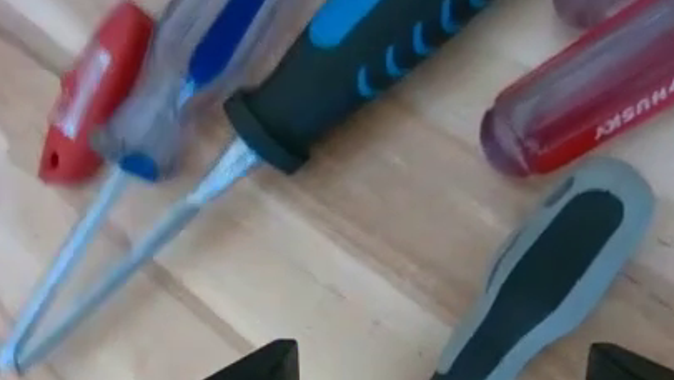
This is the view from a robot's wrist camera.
Seen from the camera, in which direction would pushing the red screwdriver seen at (664,47) sideways first bring it nearer to the black-handled screwdriver seen at (561,260): right or left?
A) left
B) right
-> A
Which way would you flick the black-handled screwdriver seen at (561,260), right or left from the camera's view, to widen its gap to the red screwdriver seen at (664,47)?
A) left
B) right
-> A
